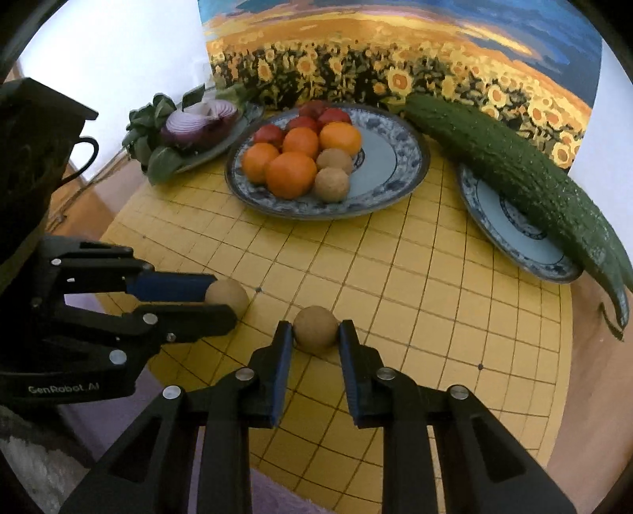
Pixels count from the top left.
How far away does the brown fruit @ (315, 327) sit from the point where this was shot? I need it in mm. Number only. 112
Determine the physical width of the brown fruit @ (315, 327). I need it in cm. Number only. 2.1
